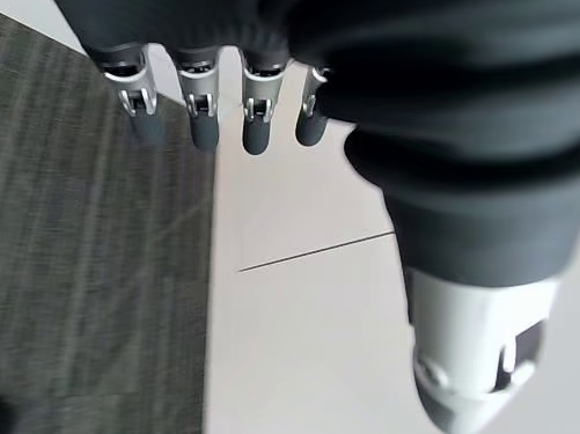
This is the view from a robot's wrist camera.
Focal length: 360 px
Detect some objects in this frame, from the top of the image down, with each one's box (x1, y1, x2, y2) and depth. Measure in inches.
black and gray object: [102, 46, 164, 146], 4.9 in
black and gray object: [170, 47, 219, 152], 5.5 in
black and gray object: [242, 52, 287, 155], 5.3 in
black and gray object: [295, 67, 329, 147], 5.6 in

